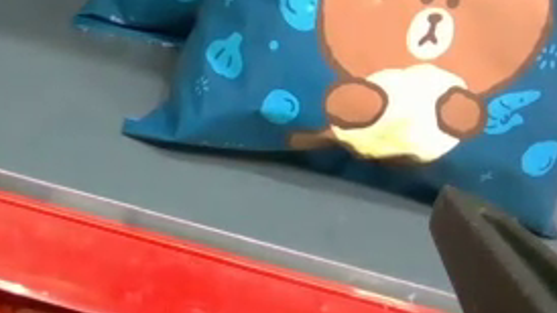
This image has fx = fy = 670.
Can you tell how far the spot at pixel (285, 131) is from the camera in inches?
10.6 inches

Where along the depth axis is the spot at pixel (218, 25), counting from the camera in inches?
10.4 inches

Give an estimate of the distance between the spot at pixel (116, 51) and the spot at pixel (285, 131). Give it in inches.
4.5 inches

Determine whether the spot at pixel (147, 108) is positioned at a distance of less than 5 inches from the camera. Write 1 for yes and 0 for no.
0

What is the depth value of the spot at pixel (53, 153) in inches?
10.3 inches

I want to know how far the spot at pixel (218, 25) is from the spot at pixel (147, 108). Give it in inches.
2.4 inches

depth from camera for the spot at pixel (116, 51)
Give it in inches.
13.1 inches

